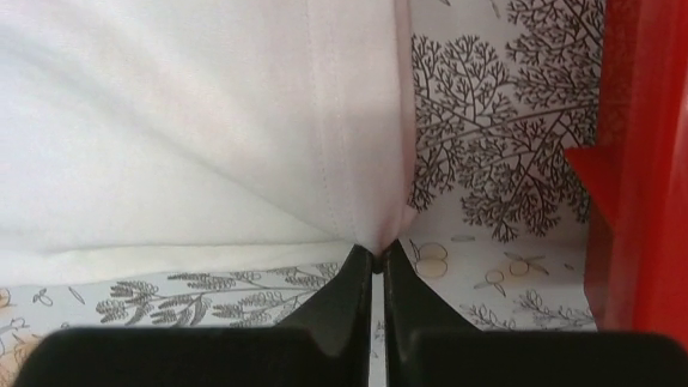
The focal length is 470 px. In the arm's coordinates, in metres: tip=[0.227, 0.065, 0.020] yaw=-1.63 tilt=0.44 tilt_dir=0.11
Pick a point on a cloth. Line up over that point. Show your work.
Cloth: at (208, 103)
Where the gripper would land: (382, 228)
Error right in the picture ≈ -0.053 m
Error up in the picture ≈ 0.043 m
Picture right, in the arm's axes = (cos(yaw), sin(yaw)) = (cos(-1.63), sin(-1.63)) = (-0.059, -0.998)
Picture up, in the arm's axes = (-sin(yaw), cos(yaw)) = (0.998, -0.059)
Move = error right · picture right + error up · picture up = -0.053 · (-0.059, -0.998) + 0.043 · (0.998, -0.059) = (0.046, 0.050) m
Goal = tip + move = (0.227, 0.065) + (0.046, 0.050) = (0.273, 0.115) m
Distance to move = √(0.046² + 0.050²) = 0.068 m
Lined up to begin with (within 0.02 m)? 0.068 ≥ 0.02, so no
